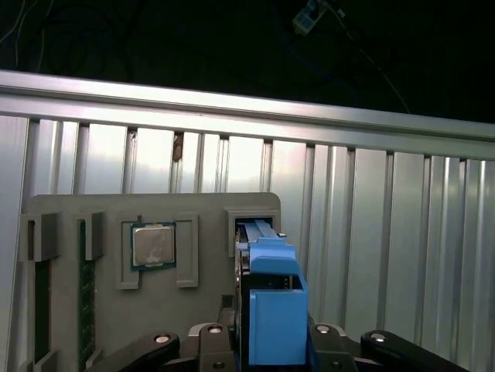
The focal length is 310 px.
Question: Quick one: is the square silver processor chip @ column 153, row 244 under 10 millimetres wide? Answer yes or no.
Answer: no

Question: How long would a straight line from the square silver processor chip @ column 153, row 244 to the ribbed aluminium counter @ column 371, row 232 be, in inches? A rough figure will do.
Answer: 8

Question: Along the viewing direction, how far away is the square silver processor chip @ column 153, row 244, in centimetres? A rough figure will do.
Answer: 25

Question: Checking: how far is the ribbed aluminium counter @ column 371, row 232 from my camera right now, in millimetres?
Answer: 290

